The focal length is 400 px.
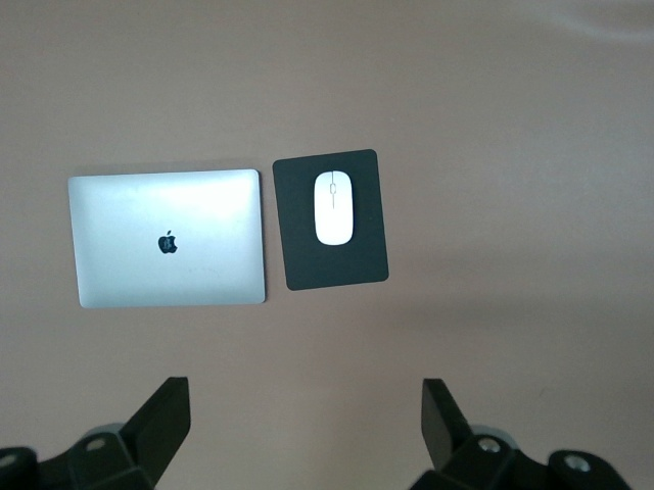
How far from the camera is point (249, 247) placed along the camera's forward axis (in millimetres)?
625

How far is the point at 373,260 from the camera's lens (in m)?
0.633

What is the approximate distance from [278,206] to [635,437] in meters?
0.703

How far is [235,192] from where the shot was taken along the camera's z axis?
2.022ft

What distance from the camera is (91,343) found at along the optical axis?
0.652m

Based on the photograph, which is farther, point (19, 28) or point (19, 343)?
point (19, 343)

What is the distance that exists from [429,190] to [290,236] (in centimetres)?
23.1

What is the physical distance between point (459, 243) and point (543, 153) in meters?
0.190

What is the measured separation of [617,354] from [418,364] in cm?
32.7

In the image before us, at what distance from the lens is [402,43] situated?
23.69 inches

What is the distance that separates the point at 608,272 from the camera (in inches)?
24.84

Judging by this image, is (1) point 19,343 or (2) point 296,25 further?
(1) point 19,343

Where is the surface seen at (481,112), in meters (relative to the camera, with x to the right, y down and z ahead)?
(0.235, -0.212, 0.610)

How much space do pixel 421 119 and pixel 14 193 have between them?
65.7 centimetres

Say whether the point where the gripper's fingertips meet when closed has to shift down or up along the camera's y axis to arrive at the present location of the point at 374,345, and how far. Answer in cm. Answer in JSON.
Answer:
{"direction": "down", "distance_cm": 9.5}

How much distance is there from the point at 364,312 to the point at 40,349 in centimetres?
54.2

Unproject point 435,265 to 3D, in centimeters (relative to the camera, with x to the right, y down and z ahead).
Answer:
(16.9, 2.6, 63.3)

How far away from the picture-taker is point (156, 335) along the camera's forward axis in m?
0.649

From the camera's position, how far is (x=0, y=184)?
0.629m

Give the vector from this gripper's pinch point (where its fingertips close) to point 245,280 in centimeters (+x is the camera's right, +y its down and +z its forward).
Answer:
(-12.4, -1.3, 46.8)

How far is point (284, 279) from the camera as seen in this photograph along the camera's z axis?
2.093 feet

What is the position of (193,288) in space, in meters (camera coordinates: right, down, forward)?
(-0.219, 0.063, 0.635)

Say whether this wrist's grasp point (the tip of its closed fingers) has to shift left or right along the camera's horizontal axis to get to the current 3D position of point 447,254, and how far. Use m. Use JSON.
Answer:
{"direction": "right", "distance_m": 0.197}

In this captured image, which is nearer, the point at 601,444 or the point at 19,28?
the point at 19,28

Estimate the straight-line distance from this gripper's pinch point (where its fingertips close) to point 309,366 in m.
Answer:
0.505
